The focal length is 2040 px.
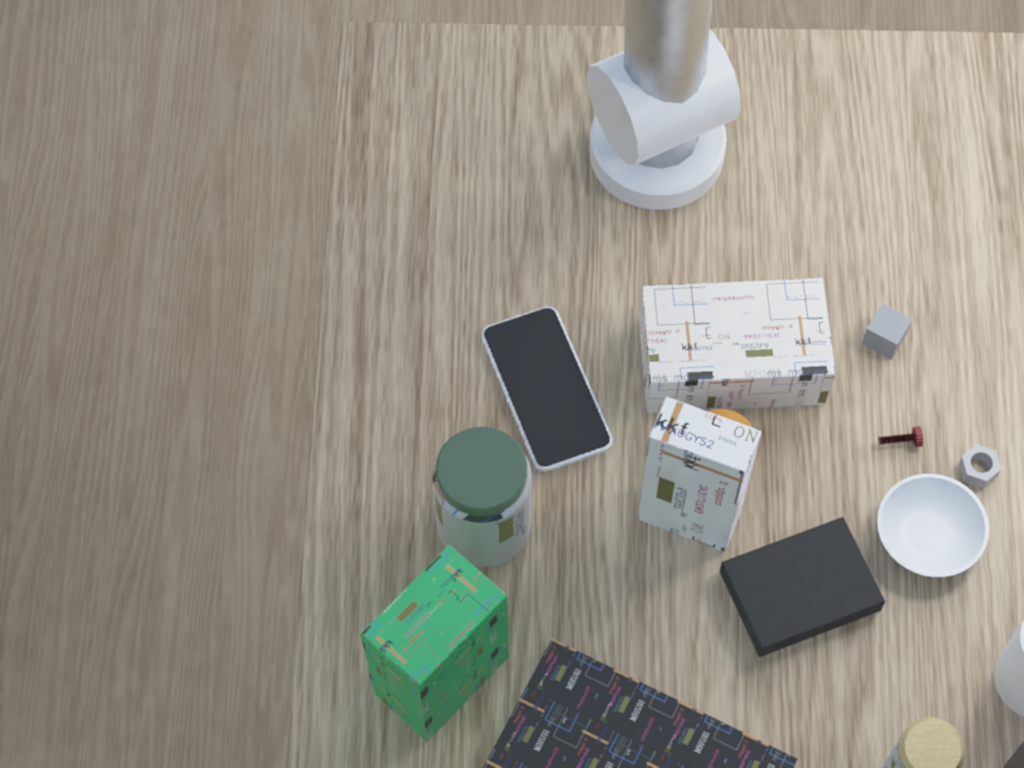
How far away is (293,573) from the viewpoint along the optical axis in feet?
8.458

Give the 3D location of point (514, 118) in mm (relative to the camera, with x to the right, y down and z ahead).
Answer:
(3, -266, 2043)

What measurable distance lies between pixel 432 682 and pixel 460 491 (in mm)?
171

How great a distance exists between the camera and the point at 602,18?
2.950 meters

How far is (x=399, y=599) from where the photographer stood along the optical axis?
1.651 m

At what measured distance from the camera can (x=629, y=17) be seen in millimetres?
1805

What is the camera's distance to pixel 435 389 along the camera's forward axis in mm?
1912

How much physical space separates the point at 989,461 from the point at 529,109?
22.60 inches

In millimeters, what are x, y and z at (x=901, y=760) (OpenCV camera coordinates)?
(310, 300, 1622)

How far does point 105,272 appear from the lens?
9.088 ft

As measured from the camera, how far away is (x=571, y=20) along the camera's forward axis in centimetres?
294.9

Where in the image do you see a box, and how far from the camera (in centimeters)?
(801, 586), 179.6 centimeters

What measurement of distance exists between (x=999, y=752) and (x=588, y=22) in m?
1.490

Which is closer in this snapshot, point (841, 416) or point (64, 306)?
point (841, 416)

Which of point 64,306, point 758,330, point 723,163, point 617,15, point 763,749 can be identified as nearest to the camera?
point 763,749

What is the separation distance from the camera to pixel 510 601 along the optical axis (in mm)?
1819

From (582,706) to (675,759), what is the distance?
0.091 m

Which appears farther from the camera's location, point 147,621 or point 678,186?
point 147,621
